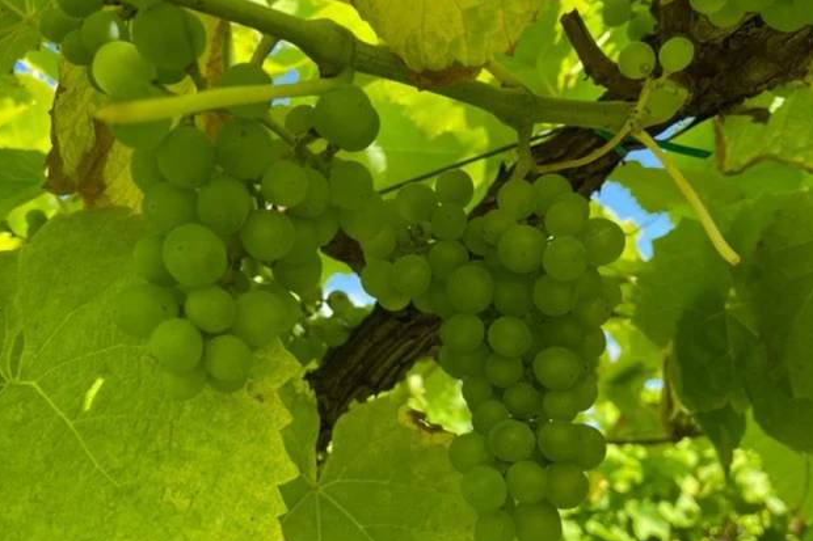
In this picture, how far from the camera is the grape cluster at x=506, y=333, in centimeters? 44 centimeters
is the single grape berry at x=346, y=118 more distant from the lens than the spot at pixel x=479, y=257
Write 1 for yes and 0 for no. 0
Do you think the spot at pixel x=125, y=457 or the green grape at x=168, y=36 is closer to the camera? the green grape at x=168, y=36
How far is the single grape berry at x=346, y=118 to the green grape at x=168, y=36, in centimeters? 4 centimeters
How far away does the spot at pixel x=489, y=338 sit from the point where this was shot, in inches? 18 inches
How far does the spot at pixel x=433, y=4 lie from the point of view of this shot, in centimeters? 39 centimeters
